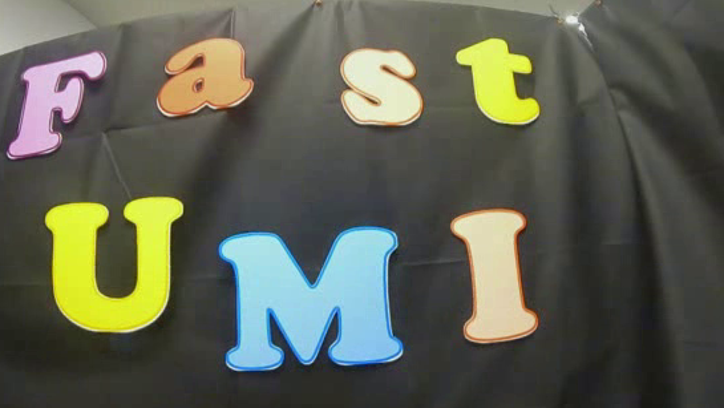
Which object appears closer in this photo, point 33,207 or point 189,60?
point 33,207

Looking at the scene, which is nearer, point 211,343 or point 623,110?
point 211,343

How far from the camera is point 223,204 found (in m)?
0.855

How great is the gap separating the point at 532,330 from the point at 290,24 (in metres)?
1.031

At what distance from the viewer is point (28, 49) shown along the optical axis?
0.874m

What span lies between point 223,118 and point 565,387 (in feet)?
3.314

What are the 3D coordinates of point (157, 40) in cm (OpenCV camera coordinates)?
(-52.4, -52.4, 99.1)

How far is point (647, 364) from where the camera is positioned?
758mm

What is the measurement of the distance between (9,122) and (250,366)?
0.917 m

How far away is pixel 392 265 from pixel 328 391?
308mm

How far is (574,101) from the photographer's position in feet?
3.459

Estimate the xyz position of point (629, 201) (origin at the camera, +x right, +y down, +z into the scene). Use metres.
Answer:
(0.668, -0.034, 0.925)

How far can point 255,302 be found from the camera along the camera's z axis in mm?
789

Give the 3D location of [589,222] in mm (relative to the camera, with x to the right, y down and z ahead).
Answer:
(538, 30, 915)

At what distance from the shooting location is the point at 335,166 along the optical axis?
917mm

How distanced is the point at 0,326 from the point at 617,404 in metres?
1.423

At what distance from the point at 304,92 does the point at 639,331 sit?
1.007m

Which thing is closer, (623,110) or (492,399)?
(492,399)

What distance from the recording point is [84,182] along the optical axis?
83.7 centimetres

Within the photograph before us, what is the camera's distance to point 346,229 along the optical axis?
865 mm

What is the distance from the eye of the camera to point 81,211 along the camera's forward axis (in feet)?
2.644
